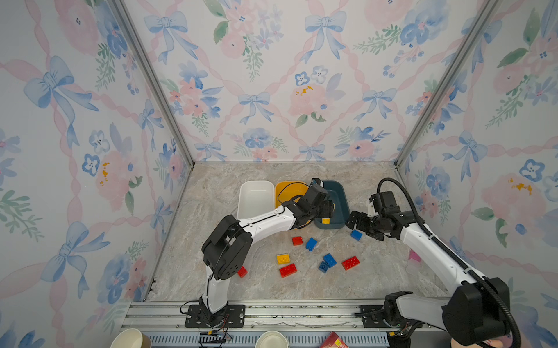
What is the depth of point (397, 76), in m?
0.901
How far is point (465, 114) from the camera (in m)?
0.827
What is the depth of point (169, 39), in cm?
79.5
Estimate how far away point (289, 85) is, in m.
0.931
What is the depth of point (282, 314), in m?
0.769
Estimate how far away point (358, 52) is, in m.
0.834
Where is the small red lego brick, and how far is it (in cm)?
(297, 241), 93.7 cm
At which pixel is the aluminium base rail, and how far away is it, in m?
(304, 324), 0.742 m
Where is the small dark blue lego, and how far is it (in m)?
(324, 267), 0.852 m
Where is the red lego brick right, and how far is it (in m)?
(354, 262), 0.862 m
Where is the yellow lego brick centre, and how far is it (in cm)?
(283, 259), 88.2 cm
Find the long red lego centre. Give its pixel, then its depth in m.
(285, 272), 0.838 m
